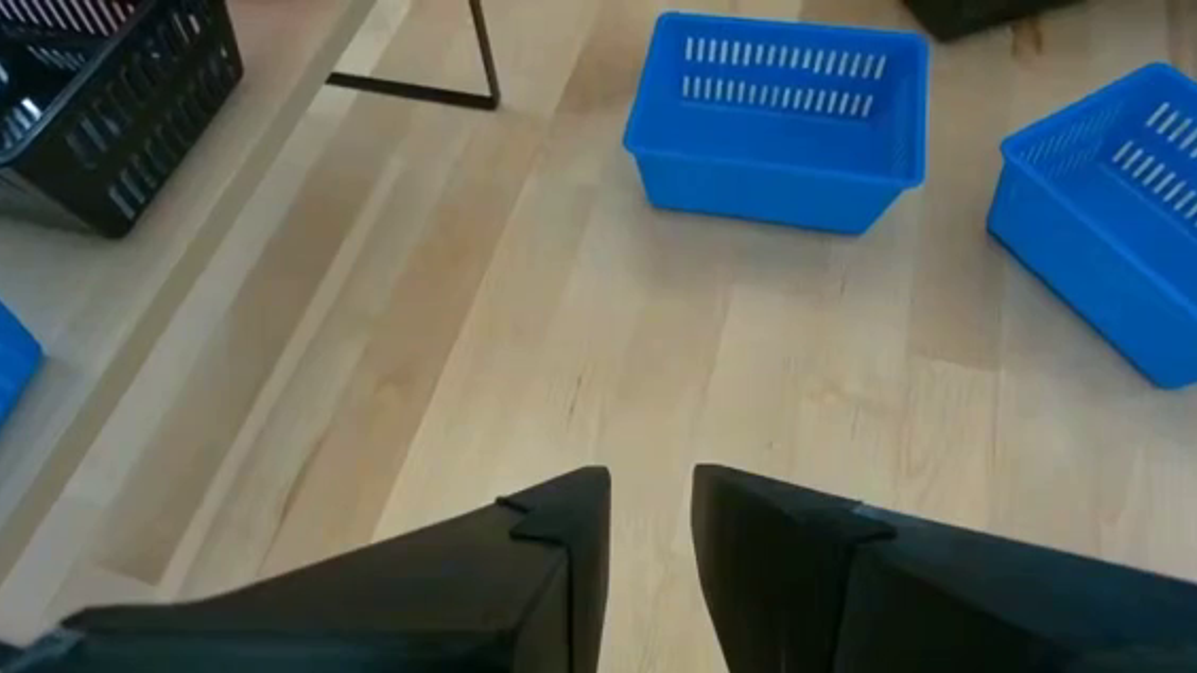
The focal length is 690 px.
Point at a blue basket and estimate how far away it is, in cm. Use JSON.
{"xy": [1121, 215], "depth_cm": 38.0}
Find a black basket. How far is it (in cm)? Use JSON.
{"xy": [64, 92], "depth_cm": 20.1}
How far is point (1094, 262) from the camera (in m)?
0.326
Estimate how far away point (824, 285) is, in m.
0.377
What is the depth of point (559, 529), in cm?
7.4
